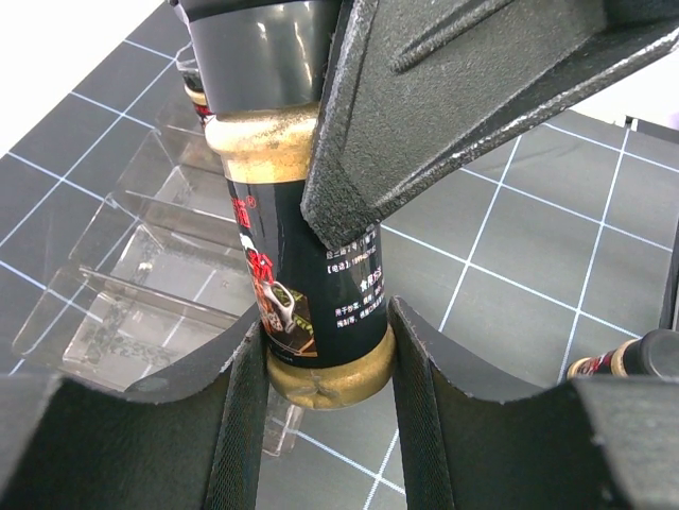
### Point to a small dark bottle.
308,266

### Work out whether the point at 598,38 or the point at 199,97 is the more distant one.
point at 199,97

